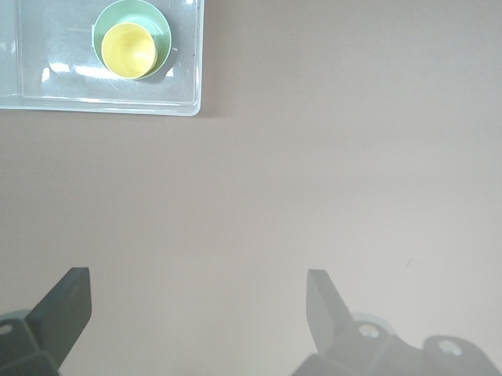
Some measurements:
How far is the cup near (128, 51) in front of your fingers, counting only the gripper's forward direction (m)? I'd say 0.393m.
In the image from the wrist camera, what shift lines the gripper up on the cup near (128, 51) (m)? The move is 0.128m left and 0.176m up.
